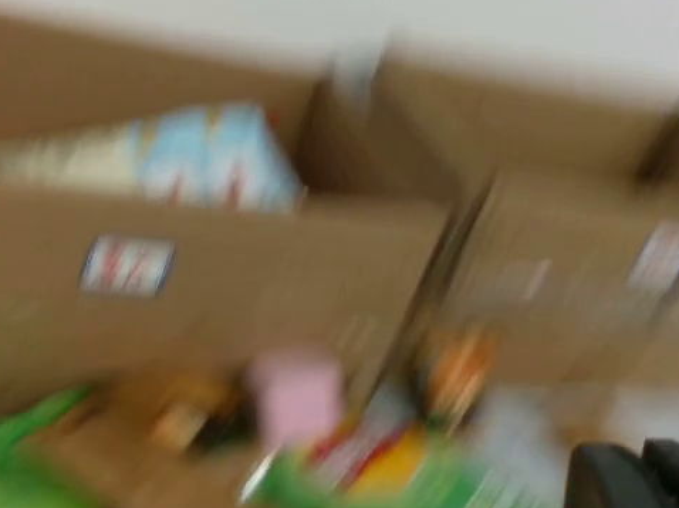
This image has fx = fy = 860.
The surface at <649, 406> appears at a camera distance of 65.3cm.
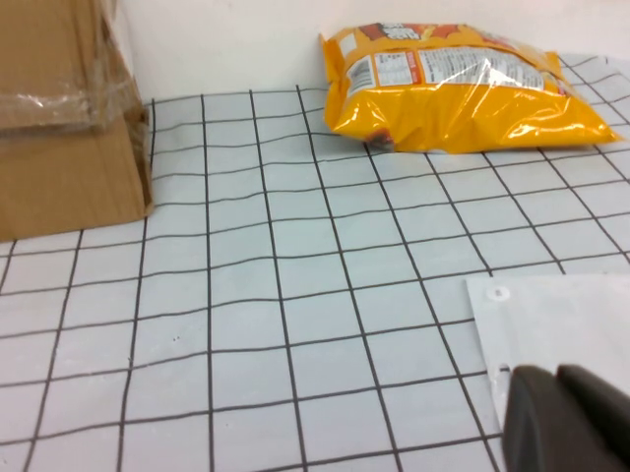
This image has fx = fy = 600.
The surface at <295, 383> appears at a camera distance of 35.6cm.
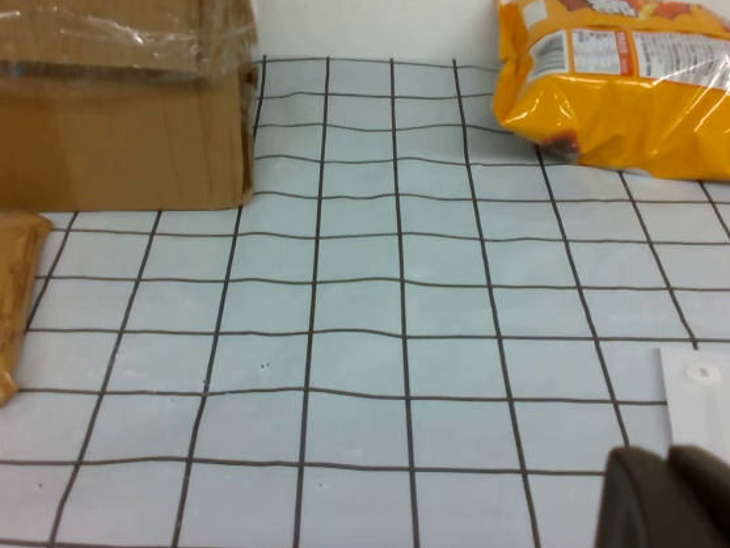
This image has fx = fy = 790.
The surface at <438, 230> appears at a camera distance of 47.7cm.
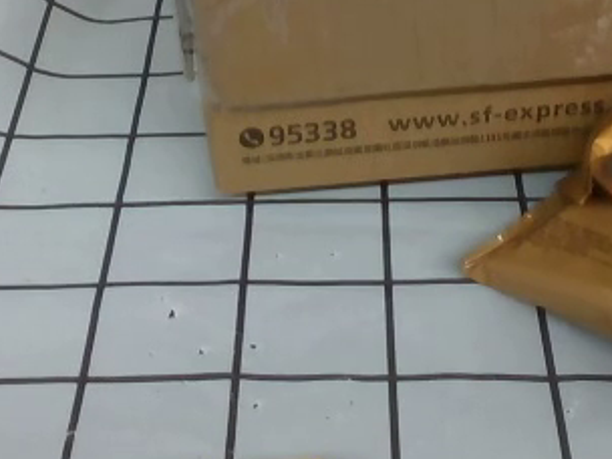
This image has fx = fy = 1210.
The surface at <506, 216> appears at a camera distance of 42.8cm.
